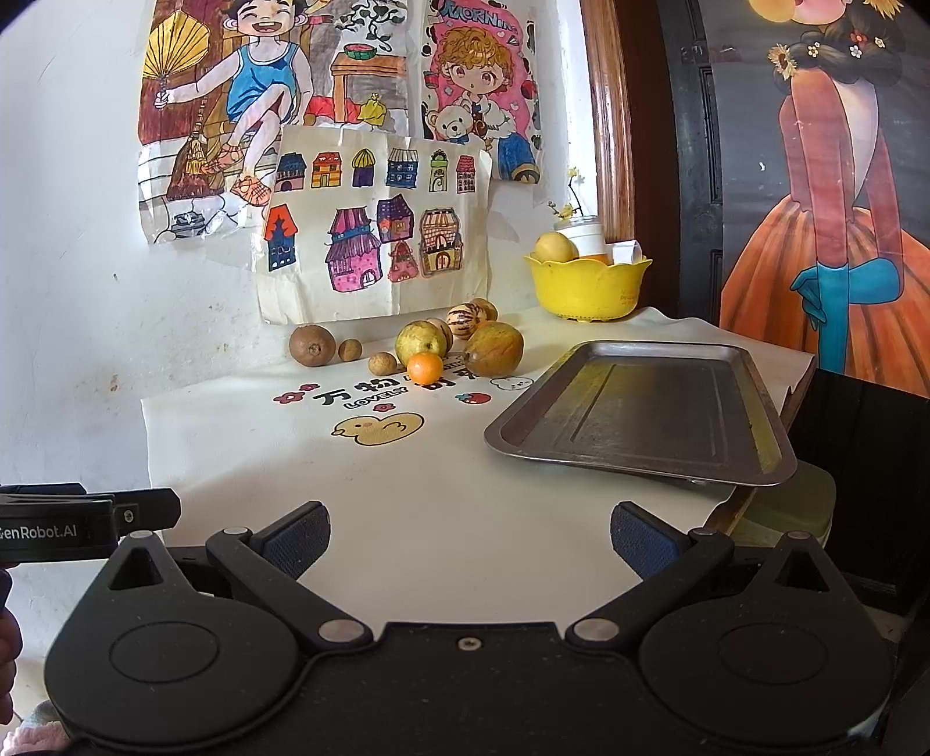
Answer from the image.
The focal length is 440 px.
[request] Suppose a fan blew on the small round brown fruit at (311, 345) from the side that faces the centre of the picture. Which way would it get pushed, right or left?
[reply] left
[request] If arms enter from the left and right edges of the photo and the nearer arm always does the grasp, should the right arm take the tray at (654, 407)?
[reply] yes
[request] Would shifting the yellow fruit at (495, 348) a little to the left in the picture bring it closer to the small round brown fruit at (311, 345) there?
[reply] yes
